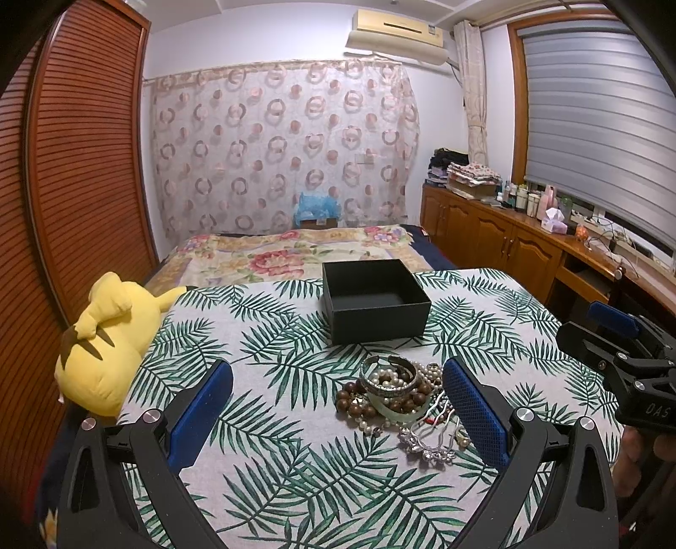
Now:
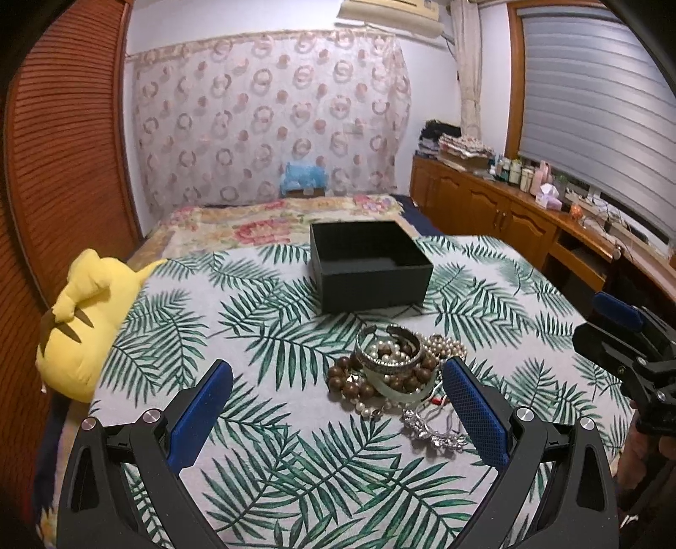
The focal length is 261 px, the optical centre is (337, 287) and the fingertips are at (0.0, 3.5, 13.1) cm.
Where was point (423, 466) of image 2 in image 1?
[416, 475]
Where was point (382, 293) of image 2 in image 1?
[385, 327]
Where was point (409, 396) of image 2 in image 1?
[405, 416]
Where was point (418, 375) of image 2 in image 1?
[414, 399]
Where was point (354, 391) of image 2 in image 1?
[358, 411]
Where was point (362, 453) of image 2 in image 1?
[363, 463]
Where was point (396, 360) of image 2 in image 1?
[395, 386]
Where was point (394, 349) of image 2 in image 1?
[393, 376]
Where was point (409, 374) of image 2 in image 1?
[406, 397]
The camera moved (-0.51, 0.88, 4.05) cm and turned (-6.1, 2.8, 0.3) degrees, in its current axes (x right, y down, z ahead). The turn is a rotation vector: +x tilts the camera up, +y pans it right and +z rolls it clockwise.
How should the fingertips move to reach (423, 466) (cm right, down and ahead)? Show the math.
In image 1: (416, 475)
Lens distortion: too large to triangulate
Depth ~ 16.0 cm
Right of the camera ~ 6.7 cm
Down from the camera ~ 13.9 cm
From the fingertips = (right, down, depth) - fingertips = (6.7, 13.9, 16.0) - (0.0, 3.5, 13.1) = (6.7, 10.4, 2.9) cm
Between the fingers? no
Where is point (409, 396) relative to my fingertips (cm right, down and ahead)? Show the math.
In image 1: (405, 416)
Lens distortion: too large to triangulate
Depth ~ 19.7 cm
Right of the camera ~ 5.9 cm
Down from the camera ~ 9.1 cm
From the fingertips = (right, down, depth) - fingertips = (5.9, 9.1, 19.7) - (0.0, 3.5, 13.1) = (5.9, 5.6, 6.6) cm
Between the fingers? no
